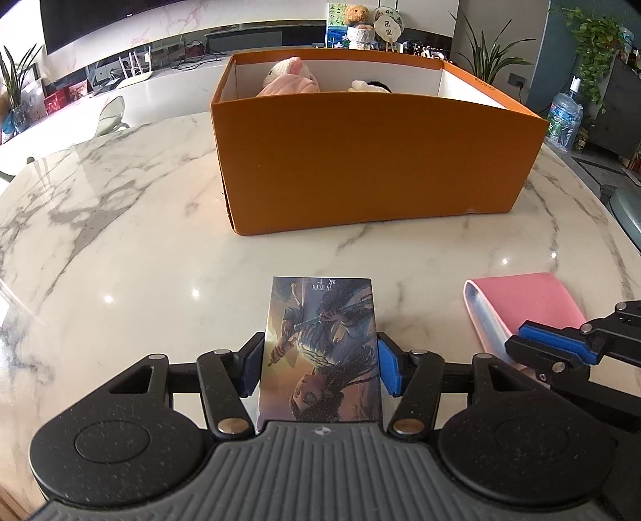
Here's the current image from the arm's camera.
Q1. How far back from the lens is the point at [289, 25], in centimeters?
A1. 119.2 centimeters

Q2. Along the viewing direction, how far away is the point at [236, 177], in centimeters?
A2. 19.7 centimeters

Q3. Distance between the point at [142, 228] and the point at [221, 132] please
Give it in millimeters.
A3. 141 millimeters

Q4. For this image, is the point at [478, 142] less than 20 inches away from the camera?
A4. yes

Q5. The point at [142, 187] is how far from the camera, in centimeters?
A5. 28.9 centimeters

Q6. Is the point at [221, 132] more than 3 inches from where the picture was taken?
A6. yes

